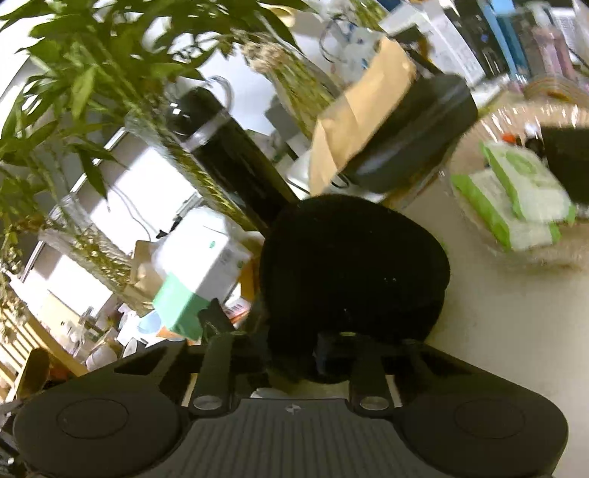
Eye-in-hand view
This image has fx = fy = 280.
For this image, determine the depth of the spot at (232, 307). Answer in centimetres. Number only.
33.6
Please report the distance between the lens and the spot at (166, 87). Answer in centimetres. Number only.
33.9
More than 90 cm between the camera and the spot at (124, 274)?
No
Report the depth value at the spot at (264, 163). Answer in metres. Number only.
0.309
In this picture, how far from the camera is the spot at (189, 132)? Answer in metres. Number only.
0.264
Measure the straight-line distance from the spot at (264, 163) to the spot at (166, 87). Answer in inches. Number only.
8.1
